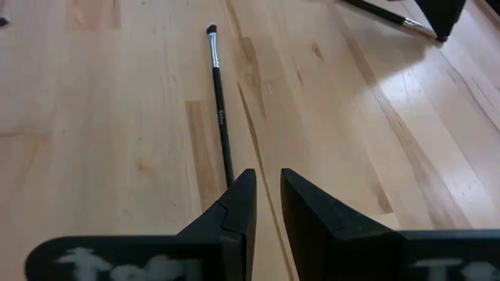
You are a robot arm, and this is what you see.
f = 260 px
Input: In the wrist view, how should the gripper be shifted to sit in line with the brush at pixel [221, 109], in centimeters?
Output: 3.1 left; 0.8 up
